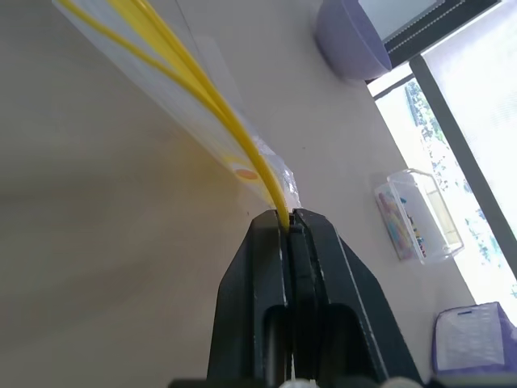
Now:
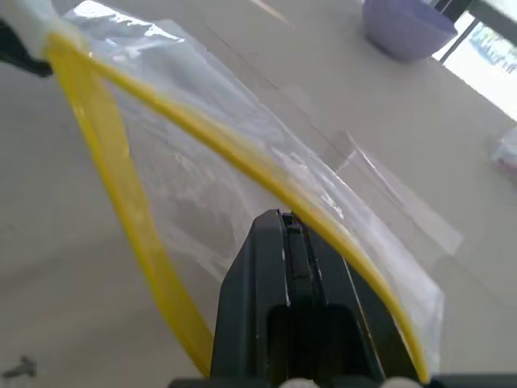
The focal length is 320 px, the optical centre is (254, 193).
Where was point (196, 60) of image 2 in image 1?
out of view
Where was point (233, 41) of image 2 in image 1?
out of view
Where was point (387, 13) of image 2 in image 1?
[342, 22]
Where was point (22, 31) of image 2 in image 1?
out of view
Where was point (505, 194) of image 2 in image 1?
[375, 226]
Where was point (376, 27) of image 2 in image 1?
[328, 32]
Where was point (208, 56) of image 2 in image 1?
out of view
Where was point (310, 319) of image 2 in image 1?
on the gripper
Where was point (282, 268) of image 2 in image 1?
on the gripper
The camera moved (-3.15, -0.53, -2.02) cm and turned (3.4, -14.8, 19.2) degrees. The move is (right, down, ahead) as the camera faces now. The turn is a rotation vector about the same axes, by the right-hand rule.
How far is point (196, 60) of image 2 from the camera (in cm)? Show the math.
In image 1: out of view, so can't triangulate
Depth by eye ≈ 20.0 cm
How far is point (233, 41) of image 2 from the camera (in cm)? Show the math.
In image 1: out of view, so can't triangulate
Depth by eye ≈ 28.4 cm
